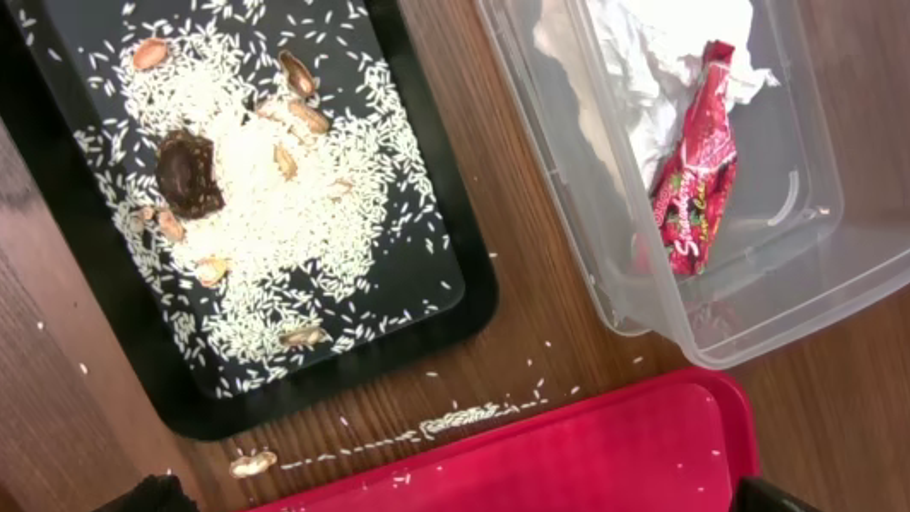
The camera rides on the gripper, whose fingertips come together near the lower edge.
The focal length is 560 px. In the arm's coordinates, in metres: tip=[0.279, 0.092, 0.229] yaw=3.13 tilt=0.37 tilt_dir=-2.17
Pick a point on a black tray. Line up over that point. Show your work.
Black tray: at (206, 418)
Where the gripper would land: (372, 306)
Offset right in the image ≈ -0.094 m
Offset up in the image ≈ -0.060 m
Image right, in the arm's axes = (cos(yaw), sin(yaw)) = (cos(3.13), sin(3.13)) = (-1.000, 0.012)
Image up, in the arm's axes = (-sin(yaw), cos(yaw)) = (-0.012, -1.000)
Move = offset right × image right + offset up × image up = -0.094 × (-1.000, 0.012) + (-0.060) × (-0.012, -1.000) = (0.095, 0.059) m
Target = tip + move = (0.279, 0.092) + (0.095, 0.059) = (0.374, 0.151) m
Distance to move = √(0.095² + 0.059²) = 0.112 m
Lined up to begin with (within 0.02 m)? 0.112 ≥ 0.02, so no
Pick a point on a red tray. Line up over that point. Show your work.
Red tray: at (623, 468)
Where the gripper would land: (372, 306)
Offset right in the image ≈ 0.169 m
Offset up in the image ≈ -0.115 m
Image right, in the arm's axes = (cos(yaw), sin(yaw)) = (cos(3.13), sin(3.13)) = (-1.000, 0.012)
Image up, in the arm's axes = (-sin(yaw), cos(yaw)) = (-0.012, -1.000)
Move = offset right × image right + offset up × image up = 0.169 × (-1.000, 0.012) + (-0.115) × (-0.012, -1.000) = (-0.168, 0.117) m
Target = tip + move = (0.279, 0.092) + (-0.168, 0.117) = (0.111, 0.209) m
Distance to move = √((-0.168)² + 0.117²) = 0.205 m
Lined up to begin with (within 0.02 m)? 0.205 ≥ 0.02, so no
